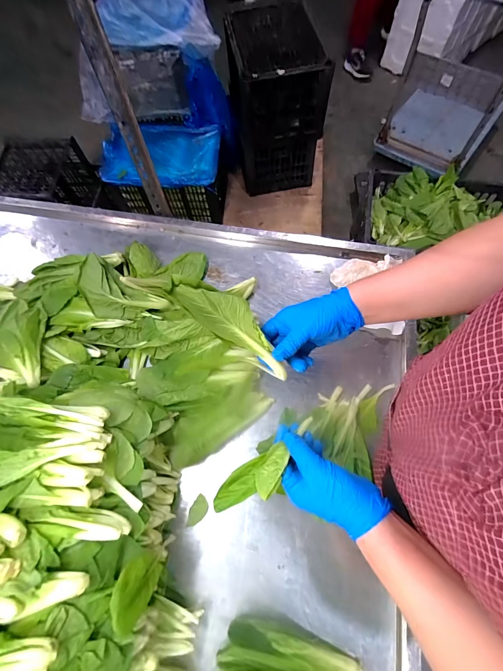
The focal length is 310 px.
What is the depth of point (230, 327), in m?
0.40
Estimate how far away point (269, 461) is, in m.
0.37
